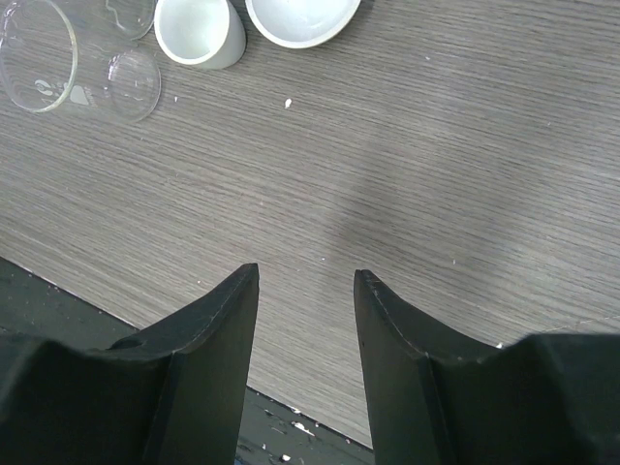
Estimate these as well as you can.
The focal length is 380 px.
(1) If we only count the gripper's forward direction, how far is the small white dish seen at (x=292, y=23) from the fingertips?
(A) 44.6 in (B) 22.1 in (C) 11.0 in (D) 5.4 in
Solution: D
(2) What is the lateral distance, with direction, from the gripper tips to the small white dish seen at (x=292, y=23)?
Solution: Left: 0.3 in
